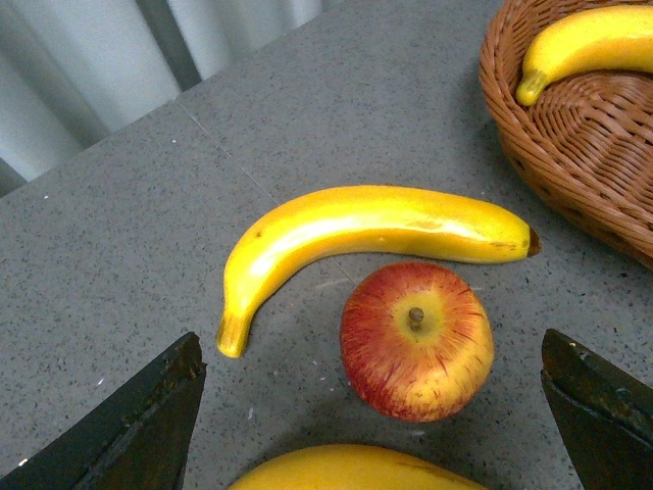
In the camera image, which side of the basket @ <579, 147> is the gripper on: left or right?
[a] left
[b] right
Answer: a
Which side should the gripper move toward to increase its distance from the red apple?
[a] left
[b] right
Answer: a
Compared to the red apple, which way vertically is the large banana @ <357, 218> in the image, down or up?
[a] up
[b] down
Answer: a
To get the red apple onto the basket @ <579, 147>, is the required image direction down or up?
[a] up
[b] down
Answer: a
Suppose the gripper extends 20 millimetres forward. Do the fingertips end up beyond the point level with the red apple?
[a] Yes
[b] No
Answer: b
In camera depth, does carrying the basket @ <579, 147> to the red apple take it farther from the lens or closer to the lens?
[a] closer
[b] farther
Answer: a
